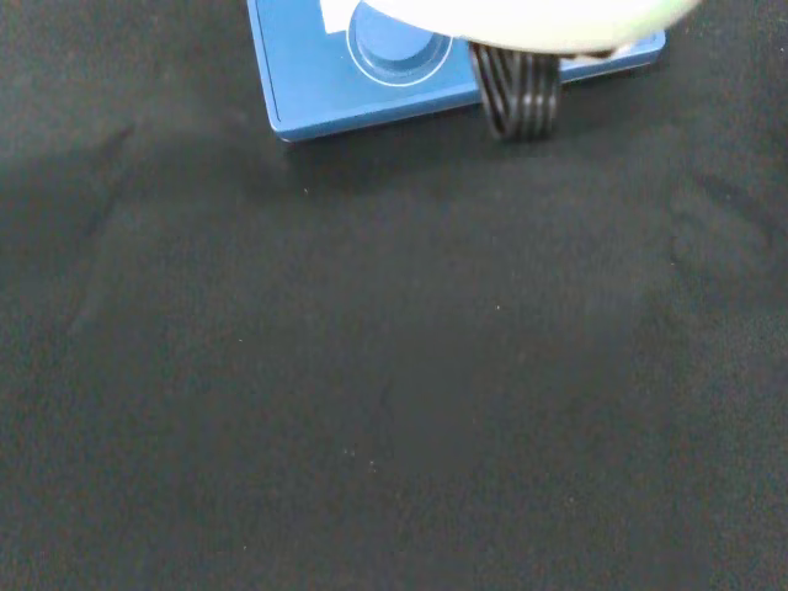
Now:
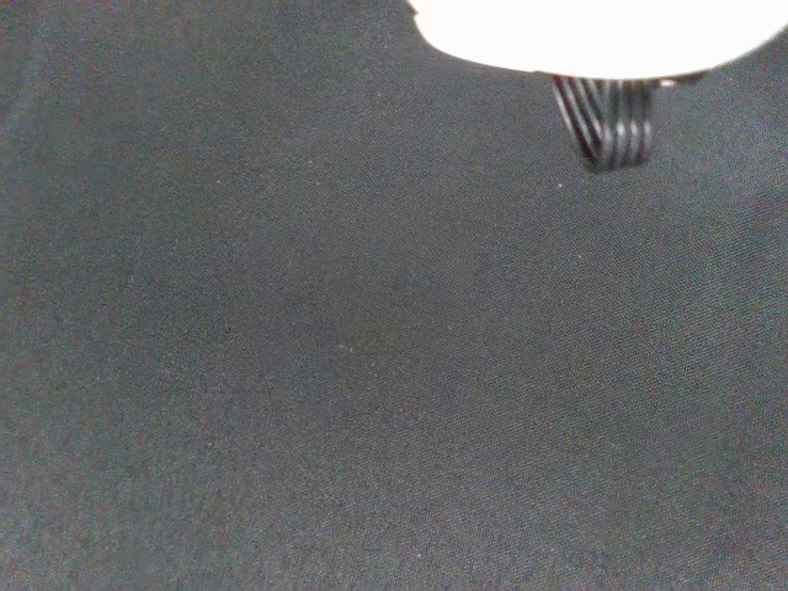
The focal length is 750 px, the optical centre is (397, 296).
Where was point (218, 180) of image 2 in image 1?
[250, 340]
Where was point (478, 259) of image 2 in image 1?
[455, 371]
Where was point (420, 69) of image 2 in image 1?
[393, 241]
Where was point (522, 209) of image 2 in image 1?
[484, 330]
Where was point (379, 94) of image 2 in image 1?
[365, 262]
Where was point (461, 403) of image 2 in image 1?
[458, 486]
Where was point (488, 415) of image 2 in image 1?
[481, 493]
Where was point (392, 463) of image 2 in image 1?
[408, 544]
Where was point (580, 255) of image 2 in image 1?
[534, 357]
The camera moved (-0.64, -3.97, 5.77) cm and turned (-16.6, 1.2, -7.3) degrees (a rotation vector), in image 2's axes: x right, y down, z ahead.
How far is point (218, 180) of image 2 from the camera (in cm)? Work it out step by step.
Same point in image 1: (250, 340)
Lens distortion: small
Without the rotation = (250, 340) rotated by (16.6, -1.2, 7.3) degrees = (239, 99)
Disparity in y = 99 - 180 = -81 px
Pixels from centre = 99 - 296 = -197 px
Depth = (focal length · move down - pixels from centre · move ahead) / disparity = (750 · (-3.97) - (-197) · 5.77) / (-81) = (-2977.5 - (-1136.69)) / (-81) = -1840.81 / (-81) = 22.7 cm
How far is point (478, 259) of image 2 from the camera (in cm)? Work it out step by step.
Same point in image 1: (455, 371)
Lens distortion: small
Without the rotation = (455, 371) rotated by (16.6, -1.2, 7.3) degrees = (444, 158)
Disparity in y = 158 - 259 = -101 px
Pixels from centre = 158 - 296 = -138 px
Depth = (focal length · move down - pixels from centre · move ahead) / disparity = (750 · (-3.97) - (-138) · 5.77) / (-101) = (-2977.5 - (-796.26)) / (-101) = -2181.24 / (-101) = 21.6 cm
